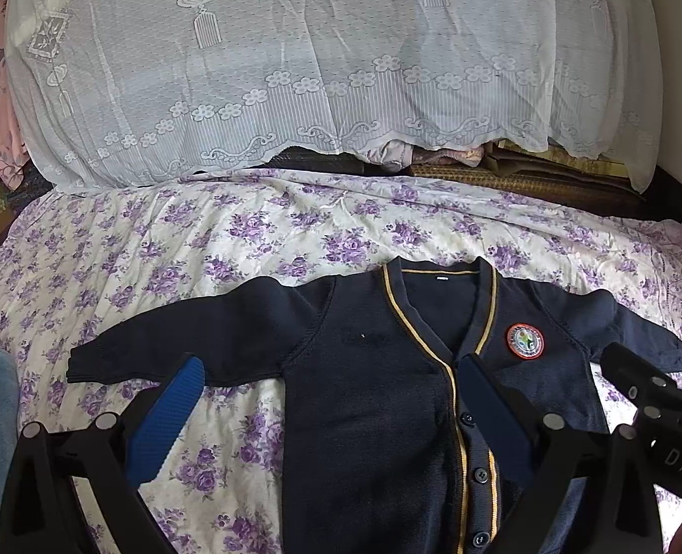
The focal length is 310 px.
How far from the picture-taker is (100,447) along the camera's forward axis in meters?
0.052

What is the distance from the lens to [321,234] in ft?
1.546

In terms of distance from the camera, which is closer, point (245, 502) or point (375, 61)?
point (245, 502)

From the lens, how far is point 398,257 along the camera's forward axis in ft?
1.365

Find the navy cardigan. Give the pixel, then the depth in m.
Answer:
(374, 423), 0.264 m

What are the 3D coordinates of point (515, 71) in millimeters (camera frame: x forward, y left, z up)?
(428, -343, 395)

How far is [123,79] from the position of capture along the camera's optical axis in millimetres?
471

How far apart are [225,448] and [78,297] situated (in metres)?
0.367

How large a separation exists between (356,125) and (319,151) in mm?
101

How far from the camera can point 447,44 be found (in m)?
0.432

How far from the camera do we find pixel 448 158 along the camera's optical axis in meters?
0.621

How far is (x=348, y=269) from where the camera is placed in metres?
0.433

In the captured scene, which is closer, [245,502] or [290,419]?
[245,502]

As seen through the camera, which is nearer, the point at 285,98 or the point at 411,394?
the point at 411,394

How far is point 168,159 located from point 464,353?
73.7cm

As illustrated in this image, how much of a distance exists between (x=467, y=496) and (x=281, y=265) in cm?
36.6

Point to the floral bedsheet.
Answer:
(143,262)

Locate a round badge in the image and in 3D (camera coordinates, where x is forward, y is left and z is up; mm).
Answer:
(525,341), at (319, -222, -78)

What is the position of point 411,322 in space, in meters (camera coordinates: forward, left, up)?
(0.356, -0.083, -0.053)

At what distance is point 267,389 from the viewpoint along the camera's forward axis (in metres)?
0.292
